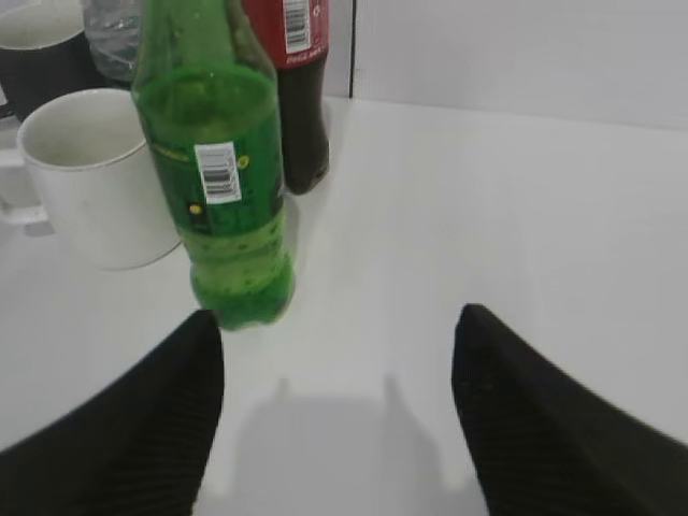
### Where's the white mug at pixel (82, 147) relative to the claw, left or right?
left

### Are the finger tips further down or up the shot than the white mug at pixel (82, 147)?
down

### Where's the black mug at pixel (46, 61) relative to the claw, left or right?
left

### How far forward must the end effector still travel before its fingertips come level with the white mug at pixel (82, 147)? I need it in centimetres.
26cm

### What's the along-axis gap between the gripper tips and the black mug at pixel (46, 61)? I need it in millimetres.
332mm

